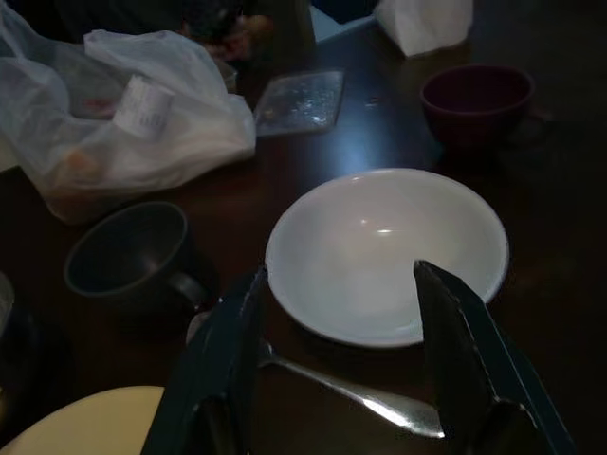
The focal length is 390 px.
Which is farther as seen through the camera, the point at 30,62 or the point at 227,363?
the point at 30,62

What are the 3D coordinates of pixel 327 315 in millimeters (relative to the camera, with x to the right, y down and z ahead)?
(14, 57, 253)

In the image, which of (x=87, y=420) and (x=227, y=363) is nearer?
(x=227, y=363)

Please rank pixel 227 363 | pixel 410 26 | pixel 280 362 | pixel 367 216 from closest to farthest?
pixel 227 363, pixel 280 362, pixel 367 216, pixel 410 26

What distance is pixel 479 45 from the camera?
21.28 inches

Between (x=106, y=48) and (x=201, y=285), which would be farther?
(x=106, y=48)

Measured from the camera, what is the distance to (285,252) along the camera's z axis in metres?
0.276

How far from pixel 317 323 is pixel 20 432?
215mm

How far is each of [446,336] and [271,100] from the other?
0.517m

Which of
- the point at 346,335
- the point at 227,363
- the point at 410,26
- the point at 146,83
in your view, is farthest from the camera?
the point at 410,26

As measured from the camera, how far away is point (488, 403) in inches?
2.54

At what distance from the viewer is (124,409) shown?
24.0 centimetres

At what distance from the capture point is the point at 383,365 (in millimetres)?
241

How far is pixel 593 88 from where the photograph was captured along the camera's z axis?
0.403 meters

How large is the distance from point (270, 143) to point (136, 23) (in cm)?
57.5

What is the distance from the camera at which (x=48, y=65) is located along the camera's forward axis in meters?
0.413

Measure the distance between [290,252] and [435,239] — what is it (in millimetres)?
106

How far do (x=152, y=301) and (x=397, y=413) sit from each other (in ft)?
0.561

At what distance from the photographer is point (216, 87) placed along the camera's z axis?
1.388 feet

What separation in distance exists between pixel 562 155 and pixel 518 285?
157 mm

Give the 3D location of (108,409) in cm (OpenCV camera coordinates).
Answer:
(-12.3, 11.4, 24.2)

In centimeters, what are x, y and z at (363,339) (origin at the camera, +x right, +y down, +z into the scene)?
(3.1, 5.9, 20.7)

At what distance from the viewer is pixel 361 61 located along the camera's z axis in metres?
0.588
